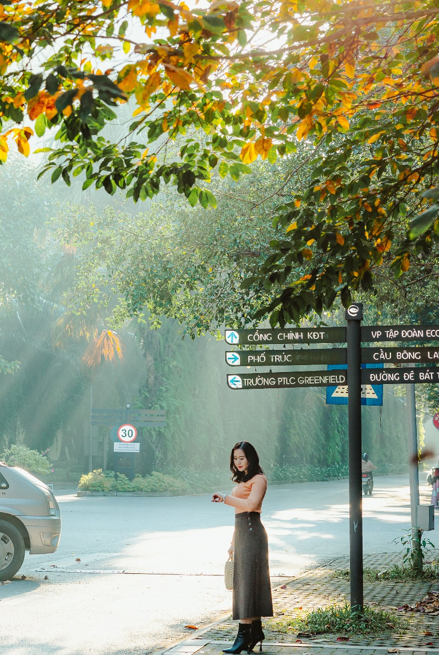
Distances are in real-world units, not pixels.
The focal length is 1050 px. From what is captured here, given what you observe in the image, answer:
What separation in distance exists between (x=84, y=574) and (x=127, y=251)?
39.7 feet

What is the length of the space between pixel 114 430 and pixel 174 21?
32515mm

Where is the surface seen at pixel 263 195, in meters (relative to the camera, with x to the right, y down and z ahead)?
(0.80, -2.39, 18.89)

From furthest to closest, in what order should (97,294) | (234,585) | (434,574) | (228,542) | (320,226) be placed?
1. (97,294)
2. (228,542)
3. (434,574)
4. (234,585)
5. (320,226)

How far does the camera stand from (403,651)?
8.39 metres

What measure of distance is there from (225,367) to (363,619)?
34.5 m

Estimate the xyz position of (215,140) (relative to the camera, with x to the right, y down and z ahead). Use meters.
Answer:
(-0.03, -1.31, 7.30)

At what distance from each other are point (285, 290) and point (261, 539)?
2673 mm

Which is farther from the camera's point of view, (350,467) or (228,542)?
(228,542)

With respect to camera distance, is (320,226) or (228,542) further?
(228,542)

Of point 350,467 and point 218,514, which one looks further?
point 218,514

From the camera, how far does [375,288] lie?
1568cm

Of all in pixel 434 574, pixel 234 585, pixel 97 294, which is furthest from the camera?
pixel 97 294

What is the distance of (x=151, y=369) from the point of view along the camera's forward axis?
40.1m

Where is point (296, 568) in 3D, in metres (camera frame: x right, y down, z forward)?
(1.09, 3.40, 15.01)

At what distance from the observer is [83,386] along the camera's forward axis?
4255 cm

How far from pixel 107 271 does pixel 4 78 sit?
79.8 feet

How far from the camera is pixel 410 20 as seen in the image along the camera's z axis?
7.07 m

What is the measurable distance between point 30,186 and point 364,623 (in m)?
32.4

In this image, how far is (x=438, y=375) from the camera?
9.98 meters

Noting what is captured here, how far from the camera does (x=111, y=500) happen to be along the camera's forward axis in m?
31.8

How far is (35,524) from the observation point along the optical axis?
1347 centimetres

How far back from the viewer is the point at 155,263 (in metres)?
23.6
